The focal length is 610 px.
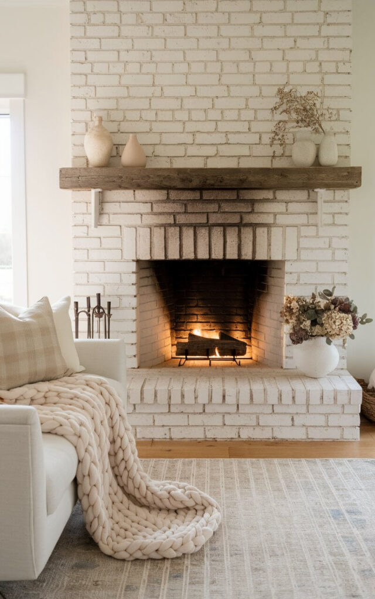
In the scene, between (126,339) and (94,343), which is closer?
(94,343)

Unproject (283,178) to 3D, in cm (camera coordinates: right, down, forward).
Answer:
(56, -71, 358)

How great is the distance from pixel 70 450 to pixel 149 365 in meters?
2.03

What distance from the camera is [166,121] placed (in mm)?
3803

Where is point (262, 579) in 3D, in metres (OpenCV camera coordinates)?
(0.26, 0.96, 2.08)

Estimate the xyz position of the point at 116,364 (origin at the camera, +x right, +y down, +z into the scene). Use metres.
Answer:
(-0.34, 0.31, 2.94)

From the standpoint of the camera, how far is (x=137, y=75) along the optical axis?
12.4 ft

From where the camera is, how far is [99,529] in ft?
7.27

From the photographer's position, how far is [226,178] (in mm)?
3586

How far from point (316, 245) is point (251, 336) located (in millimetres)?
860

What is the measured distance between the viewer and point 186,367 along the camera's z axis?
403cm

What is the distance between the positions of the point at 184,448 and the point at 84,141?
192 centimetres

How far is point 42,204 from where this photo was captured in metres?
4.11

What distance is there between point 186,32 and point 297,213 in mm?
1302

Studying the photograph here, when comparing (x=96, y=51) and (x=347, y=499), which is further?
(x=96, y=51)

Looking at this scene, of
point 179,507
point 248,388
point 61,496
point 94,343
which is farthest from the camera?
point 248,388

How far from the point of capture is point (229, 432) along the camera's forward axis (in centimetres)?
357

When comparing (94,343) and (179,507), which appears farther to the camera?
(94,343)

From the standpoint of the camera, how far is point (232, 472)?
3051 millimetres

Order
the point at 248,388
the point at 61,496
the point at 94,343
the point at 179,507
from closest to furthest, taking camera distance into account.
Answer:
the point at 61,496, the point at 179,507, the point at 94,343, the point at 248,388

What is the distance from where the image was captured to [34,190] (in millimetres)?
4102

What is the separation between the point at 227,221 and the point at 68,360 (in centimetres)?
154

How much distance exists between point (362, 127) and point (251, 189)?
901 millimetres
